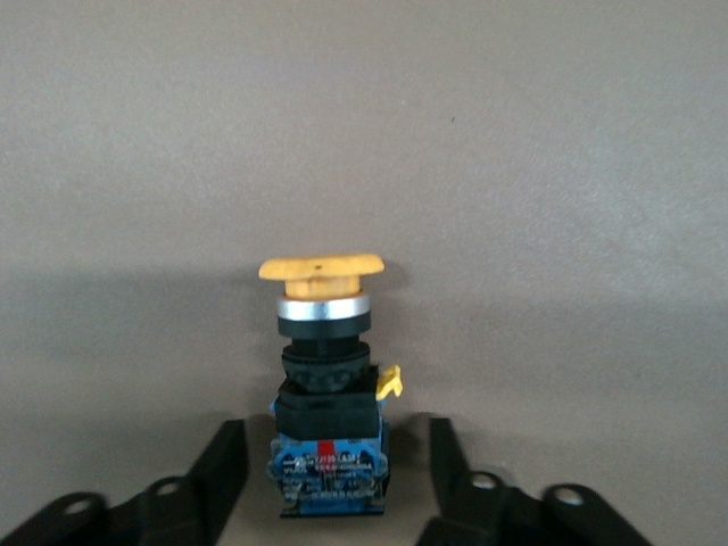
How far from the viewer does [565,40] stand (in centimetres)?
15.1

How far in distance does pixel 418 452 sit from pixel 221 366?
0.257ft

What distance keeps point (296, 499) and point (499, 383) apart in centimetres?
7.8

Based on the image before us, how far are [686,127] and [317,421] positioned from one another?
15.7cm

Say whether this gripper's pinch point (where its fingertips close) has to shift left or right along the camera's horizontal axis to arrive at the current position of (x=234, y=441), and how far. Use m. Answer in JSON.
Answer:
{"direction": "left", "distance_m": 0.031}

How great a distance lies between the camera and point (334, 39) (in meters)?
0.156

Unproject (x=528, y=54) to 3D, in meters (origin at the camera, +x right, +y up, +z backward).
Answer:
(0.056, 0.077, -0.152)

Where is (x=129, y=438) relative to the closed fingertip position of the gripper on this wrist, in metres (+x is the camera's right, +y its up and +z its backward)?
(-0.079, -0.002, -0.002)

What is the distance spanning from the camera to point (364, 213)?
0.157 meters

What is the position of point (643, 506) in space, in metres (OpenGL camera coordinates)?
(0.098, -0.082, -0.154)

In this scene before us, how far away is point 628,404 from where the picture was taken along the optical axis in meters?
0.153

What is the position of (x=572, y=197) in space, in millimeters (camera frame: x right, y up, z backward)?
(72, 27, -152)

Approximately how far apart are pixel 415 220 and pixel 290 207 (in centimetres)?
4.5

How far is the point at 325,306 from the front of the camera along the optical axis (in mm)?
128

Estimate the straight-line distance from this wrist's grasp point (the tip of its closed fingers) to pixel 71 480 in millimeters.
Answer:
104

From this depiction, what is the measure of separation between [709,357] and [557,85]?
0.354 feet

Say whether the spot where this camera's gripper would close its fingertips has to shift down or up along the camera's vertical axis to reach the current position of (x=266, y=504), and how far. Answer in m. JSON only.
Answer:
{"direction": "down", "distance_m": 0.026}

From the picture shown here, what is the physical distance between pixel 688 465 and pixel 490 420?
2.76 inches

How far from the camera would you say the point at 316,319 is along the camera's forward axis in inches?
5.05

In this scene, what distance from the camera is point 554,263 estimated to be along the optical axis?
0.153 meters

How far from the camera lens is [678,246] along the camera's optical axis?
15.1 centimetres

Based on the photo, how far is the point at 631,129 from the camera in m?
0.151
